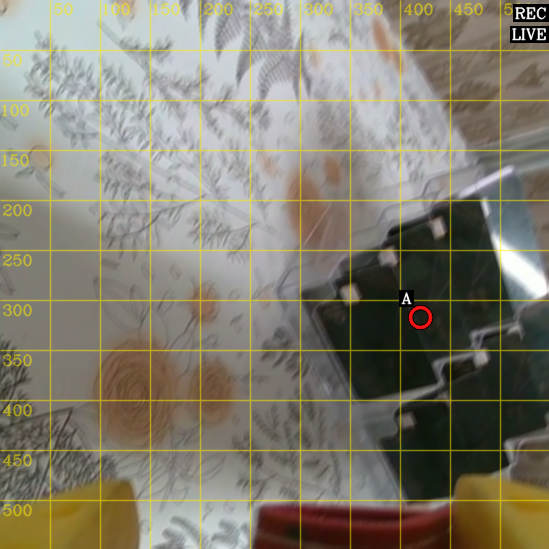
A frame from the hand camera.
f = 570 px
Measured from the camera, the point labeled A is 13 inches away.
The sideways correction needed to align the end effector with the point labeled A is 3 inches to the right.
